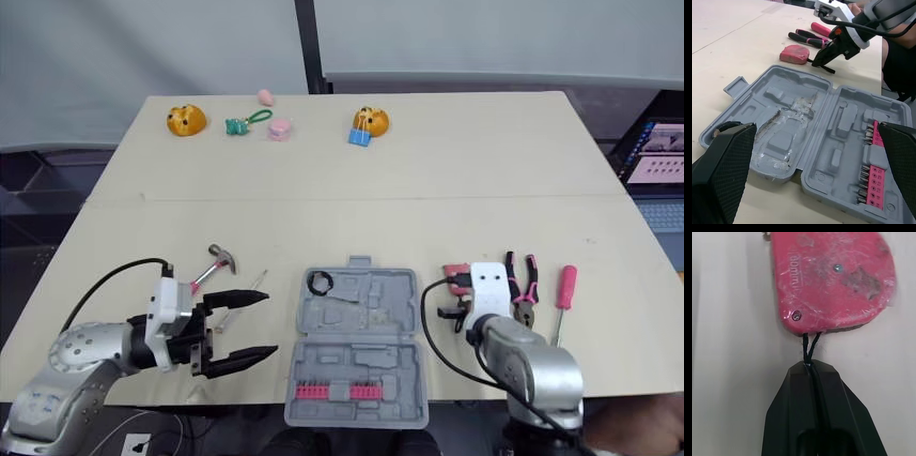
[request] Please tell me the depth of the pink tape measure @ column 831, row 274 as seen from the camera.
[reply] 9.8 cm
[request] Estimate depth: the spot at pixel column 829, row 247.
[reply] 10.0 cm
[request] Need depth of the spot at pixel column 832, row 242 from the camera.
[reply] 10.1 cm
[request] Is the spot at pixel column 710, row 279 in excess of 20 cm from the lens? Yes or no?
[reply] no
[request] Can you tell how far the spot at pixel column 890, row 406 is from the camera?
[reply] 10.3 cm
